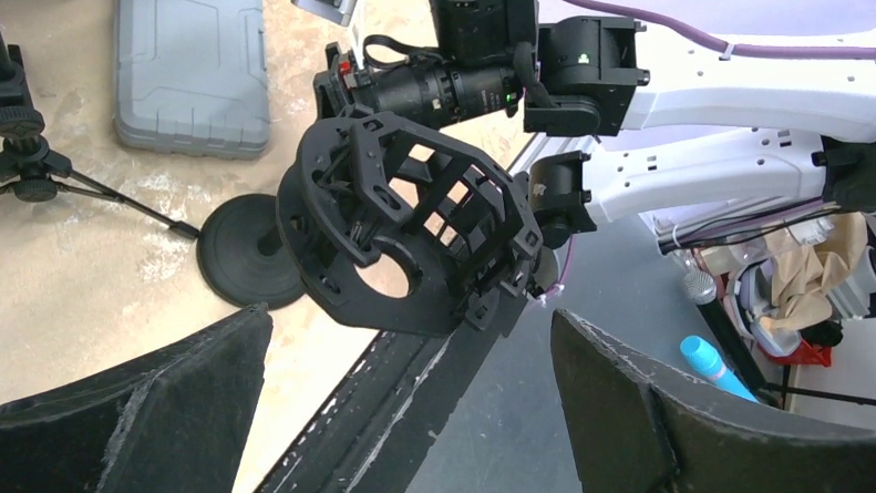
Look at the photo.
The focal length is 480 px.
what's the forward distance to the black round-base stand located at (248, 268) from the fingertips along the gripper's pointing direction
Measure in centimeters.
Close to 18.0 cm.

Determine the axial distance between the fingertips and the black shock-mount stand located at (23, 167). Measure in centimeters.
Something like 16.0 cm.

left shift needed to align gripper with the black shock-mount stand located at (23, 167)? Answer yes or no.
yes

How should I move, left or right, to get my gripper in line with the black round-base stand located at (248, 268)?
Left!

